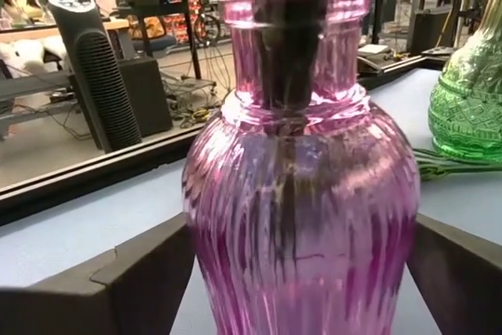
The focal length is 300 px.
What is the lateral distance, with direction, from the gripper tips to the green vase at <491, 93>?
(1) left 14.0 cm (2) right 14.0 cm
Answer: 2
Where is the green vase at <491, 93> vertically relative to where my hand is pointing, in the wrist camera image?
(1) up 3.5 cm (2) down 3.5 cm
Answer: 1
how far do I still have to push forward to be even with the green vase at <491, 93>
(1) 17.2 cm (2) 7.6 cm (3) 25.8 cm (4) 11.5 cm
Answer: 4
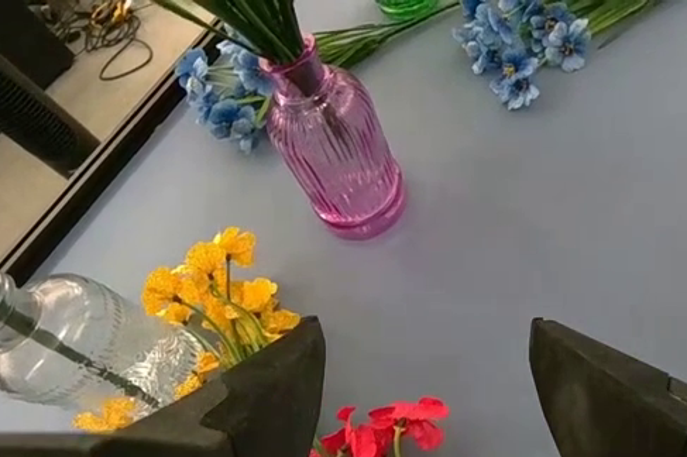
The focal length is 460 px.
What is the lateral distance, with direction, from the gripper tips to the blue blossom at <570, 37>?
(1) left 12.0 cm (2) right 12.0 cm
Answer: 2
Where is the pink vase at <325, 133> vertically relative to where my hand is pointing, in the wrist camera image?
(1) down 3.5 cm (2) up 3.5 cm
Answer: 2
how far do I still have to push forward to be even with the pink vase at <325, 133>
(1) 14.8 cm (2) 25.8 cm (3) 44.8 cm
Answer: 1
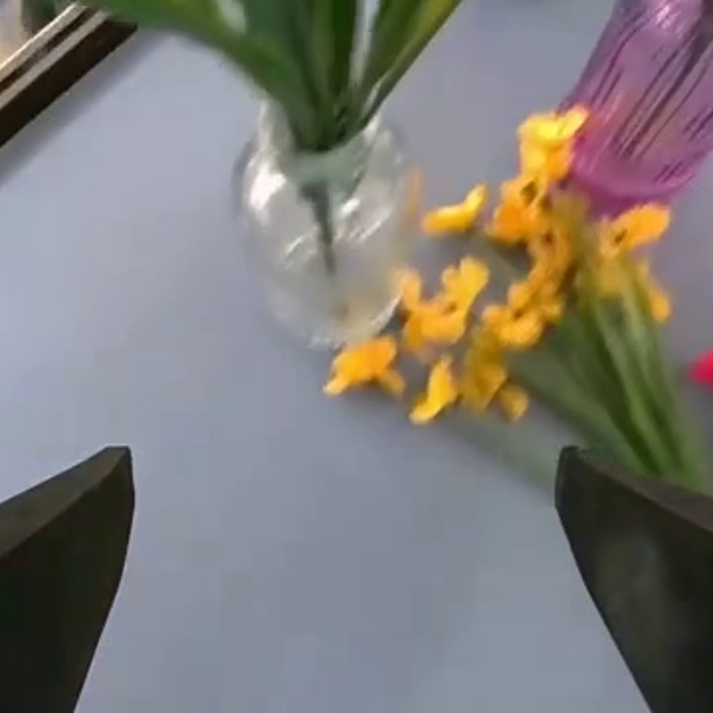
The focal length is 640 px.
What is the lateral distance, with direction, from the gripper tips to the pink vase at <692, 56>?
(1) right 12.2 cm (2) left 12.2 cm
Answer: 1
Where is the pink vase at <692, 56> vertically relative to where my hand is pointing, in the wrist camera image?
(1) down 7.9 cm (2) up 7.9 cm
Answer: 2
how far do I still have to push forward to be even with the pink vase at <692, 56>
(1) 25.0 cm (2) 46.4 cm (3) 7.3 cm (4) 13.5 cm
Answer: 4
